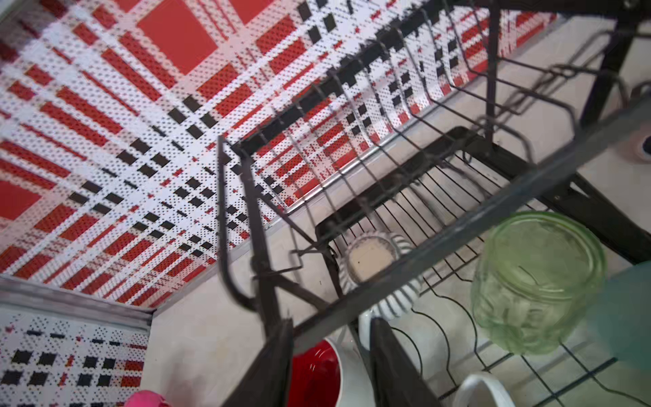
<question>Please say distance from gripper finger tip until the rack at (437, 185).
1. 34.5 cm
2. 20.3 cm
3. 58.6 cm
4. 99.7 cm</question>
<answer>1</answer>
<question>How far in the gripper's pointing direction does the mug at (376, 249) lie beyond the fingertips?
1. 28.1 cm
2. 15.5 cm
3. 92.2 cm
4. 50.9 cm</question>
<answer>2</answer>
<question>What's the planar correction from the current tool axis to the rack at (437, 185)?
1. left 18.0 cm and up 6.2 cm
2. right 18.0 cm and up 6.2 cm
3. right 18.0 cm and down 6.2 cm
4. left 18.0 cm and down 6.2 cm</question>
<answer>3</answer>
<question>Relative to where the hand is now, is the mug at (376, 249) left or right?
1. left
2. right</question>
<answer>2</answer>
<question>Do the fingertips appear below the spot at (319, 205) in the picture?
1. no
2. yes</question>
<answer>2</answer>
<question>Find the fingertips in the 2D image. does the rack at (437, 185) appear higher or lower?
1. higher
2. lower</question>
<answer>1</answer>
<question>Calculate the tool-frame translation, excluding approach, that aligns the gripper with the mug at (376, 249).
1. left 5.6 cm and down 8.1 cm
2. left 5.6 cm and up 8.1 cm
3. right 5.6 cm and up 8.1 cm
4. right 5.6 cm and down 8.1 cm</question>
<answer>4</answer>
